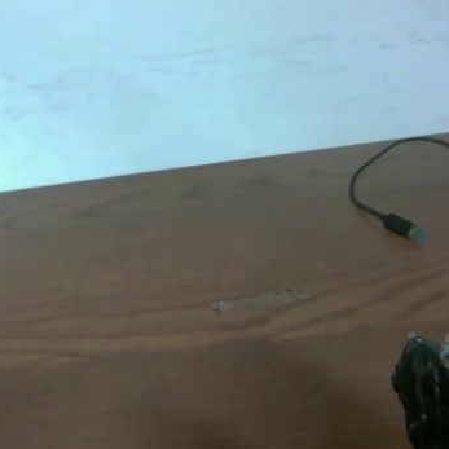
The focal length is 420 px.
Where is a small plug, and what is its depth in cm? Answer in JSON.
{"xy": [399, 225], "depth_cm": 41.0}
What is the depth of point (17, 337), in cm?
36.1
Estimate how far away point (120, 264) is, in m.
0.431
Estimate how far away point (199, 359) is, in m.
0.314
